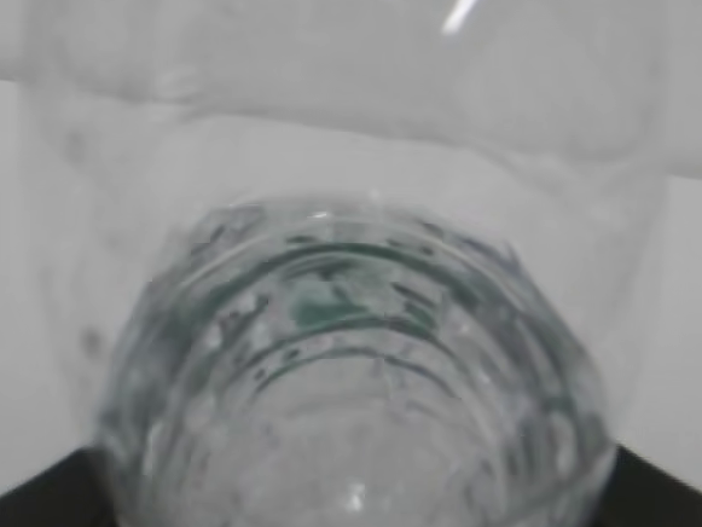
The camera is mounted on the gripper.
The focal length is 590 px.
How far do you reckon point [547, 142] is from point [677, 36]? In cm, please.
roughly 9.0 cm

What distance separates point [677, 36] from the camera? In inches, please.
roughly 13.4 in

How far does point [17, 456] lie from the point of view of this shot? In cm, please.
roughly 20.4 cm

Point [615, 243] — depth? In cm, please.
roughly 32.1 cm

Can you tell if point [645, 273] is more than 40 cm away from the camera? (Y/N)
N

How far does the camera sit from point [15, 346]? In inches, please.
roughly 9.6 in

